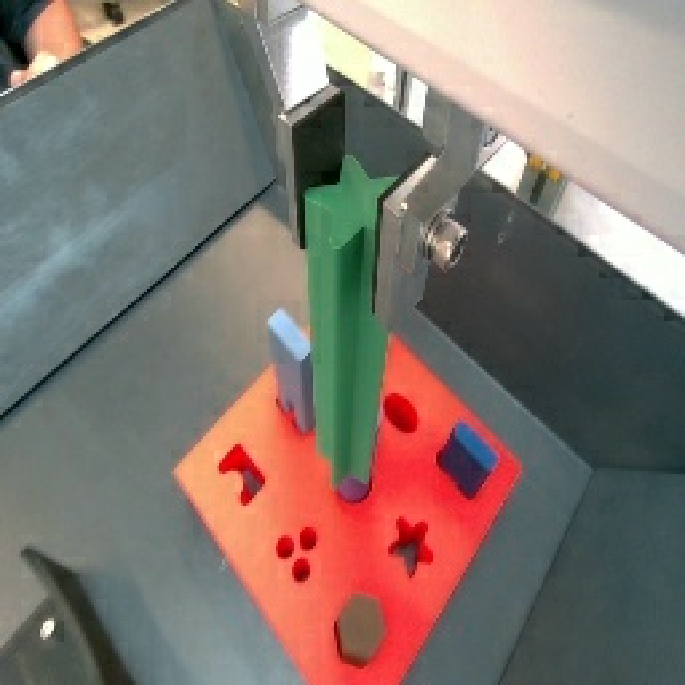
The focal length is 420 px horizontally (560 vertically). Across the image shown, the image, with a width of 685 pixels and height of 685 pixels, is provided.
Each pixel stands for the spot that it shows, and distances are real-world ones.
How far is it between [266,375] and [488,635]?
27.5 centimetres

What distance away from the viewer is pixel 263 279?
54.1cm

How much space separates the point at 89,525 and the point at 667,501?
54.0cm

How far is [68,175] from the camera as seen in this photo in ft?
1.58

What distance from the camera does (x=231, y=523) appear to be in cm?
36.2

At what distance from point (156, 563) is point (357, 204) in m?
0.37

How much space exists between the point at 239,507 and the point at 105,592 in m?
0.14

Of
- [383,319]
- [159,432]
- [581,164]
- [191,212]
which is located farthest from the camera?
[191,212]

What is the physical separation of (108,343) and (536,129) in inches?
20.82

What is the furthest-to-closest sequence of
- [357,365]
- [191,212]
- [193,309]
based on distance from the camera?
[191,212] → [193,309] → [357,365]

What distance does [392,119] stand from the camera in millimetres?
454

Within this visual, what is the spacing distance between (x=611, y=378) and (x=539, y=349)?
0.219ft

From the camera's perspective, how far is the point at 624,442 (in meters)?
0.40

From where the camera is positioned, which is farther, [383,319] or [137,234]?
[137,234]

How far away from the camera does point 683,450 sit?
1.214ft

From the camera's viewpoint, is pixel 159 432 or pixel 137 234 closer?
pixel 159 432

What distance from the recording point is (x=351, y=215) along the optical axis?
0.450 feet

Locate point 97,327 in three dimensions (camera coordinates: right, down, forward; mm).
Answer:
(-285, -13, 498)

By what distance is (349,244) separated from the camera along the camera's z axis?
0.13 m

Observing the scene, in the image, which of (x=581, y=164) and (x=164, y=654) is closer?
(x=581, y=164)

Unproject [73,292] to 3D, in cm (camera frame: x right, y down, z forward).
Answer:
(-30.6, -4.3, 48.5)

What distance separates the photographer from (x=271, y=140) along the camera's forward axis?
59.2cm

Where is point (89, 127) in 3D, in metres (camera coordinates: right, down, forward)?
(-0.292, -0.192, 0.492)
